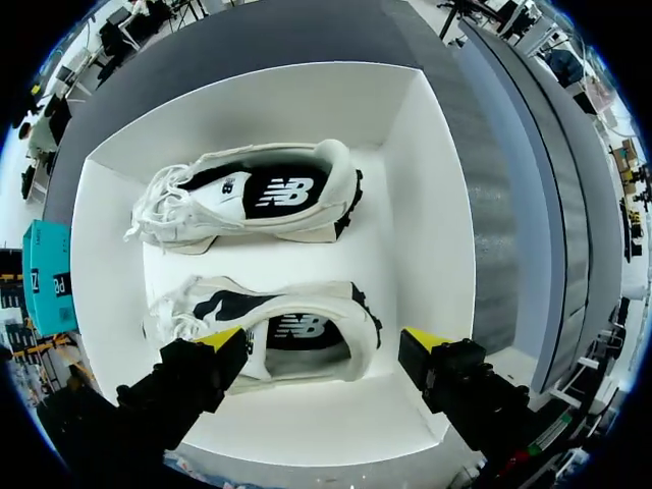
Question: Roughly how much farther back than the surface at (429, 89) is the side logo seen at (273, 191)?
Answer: 10.1 centimeters

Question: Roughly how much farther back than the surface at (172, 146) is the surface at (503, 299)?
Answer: 6.6 centimeters

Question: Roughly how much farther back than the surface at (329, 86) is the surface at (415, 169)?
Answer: 3.0 centimeters

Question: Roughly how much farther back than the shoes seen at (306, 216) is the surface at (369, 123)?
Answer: 3.0 centimeters

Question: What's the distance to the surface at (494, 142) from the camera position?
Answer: 25.7 centimeters

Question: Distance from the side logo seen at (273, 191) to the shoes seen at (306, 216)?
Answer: 6.7 centimeters

